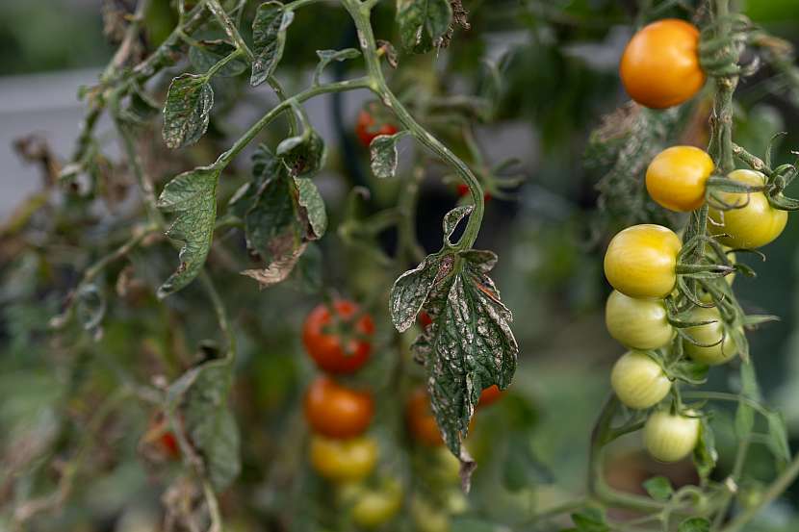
The actual distance between the unripe green tomato located at [747, 215] and the ripening tomato located at [662, 63] is close to 56 mm.
A string stretched from the cluster of tomatoes located at [662, 254] to the pale green tomato located at [637, 321] would measure 29 mm.
Looking through the camera, the ripening tomato located at [662, 63] is about 376 mm away.
